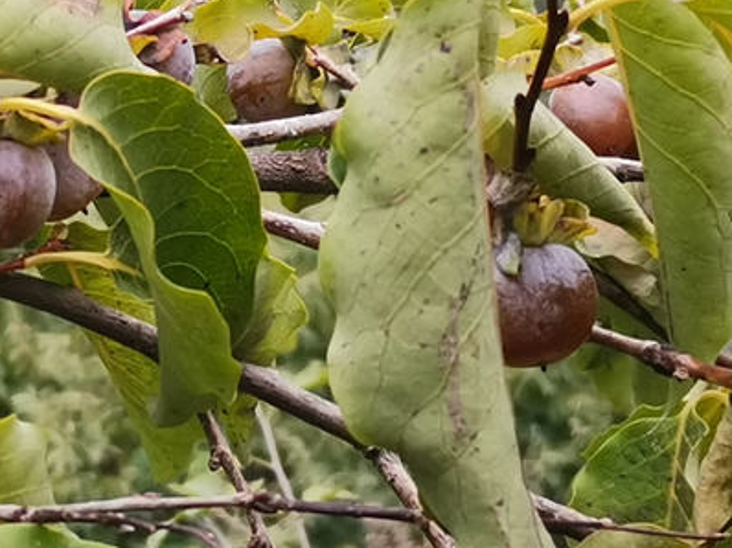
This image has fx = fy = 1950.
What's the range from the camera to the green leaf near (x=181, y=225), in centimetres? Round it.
around 32cm
